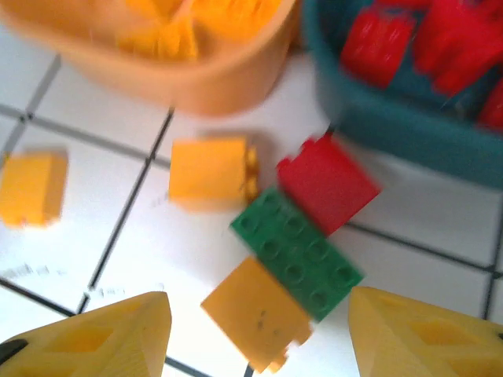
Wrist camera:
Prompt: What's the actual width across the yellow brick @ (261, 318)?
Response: Width-wise, the yellow brick @ (261, 318) comes in at 3.9 cm.

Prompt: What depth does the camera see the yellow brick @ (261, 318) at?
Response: The camera sees the yellow brick @ (261, 318) at a depth of 13.3 cm.

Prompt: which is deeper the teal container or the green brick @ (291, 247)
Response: As for the teal container and the green brick @ (291, 247), the farther away is the green brick.

